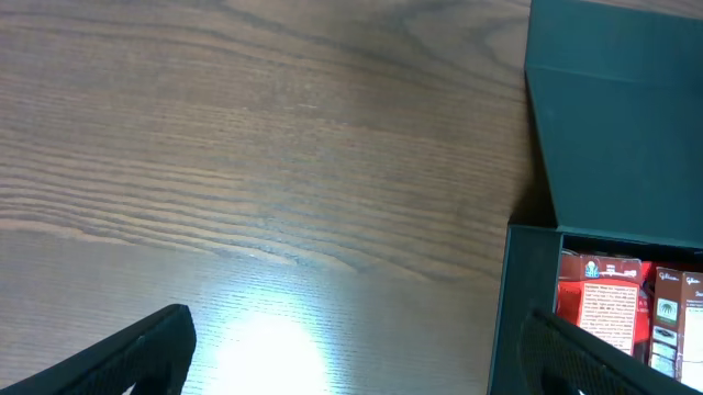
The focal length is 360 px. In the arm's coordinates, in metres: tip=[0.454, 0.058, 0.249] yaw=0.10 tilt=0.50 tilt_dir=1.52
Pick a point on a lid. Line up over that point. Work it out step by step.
Lid: pixel (613, 64)
Going straight down, the gripper lands at: (331, 241)
Error right in the picture ≈ 0.294 m
Error up in the picture ≈ 0.188 m
Picture right, in the arm's axes = (cos(yaw), sin(yaw)) = (cos(0.10), sin(0.10)) = (0.995, 0.100)
Picture up, in the arm's axes = (-sin(yaw), cos(yaw)) = (-0.100, 0.995)
Move = error right × picture right + error up × picture up = 0.294 × (0.995, 0.100) + 0.188 × (-0.100, 0.995) = (0.274, 0.216) m
Goal = tip + move = (0.454, 0.058) + (0.274, 0.216) = (0.728, 0.274) m
Length of the move = √(0.274² + 0.216²) = 0.349 m
Already lined up (within 0.02 m)? 0.349 ≥ 0.02, so no
